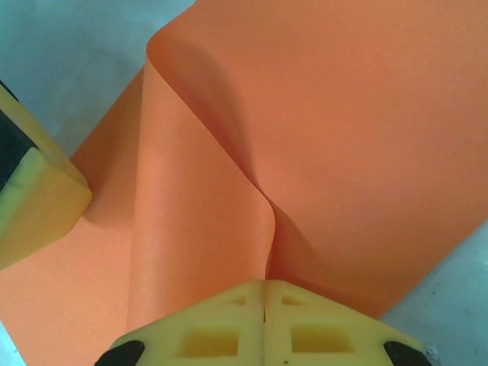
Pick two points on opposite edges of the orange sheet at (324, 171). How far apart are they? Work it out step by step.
Physical size ≈ 9.4 cm
Opposite edges: (180, 17), (423, 276)
Size in pixels = sqrt((423 - 180)^2 + (276 - 17)^2) = 355 px
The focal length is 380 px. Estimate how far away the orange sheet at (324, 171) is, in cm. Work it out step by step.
Distance from the camera = focal length * physical size / size in pixels = 380 * 9.4 / 355 = 10.1 cm
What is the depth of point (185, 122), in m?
0.103
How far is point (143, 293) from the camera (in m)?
0.099
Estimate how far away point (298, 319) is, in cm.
7.0
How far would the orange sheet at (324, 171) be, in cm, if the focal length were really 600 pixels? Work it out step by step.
Distance from the camera = focal length * physical size / size in pixels = 600 * 9.4 / 355 = 15.9 cm
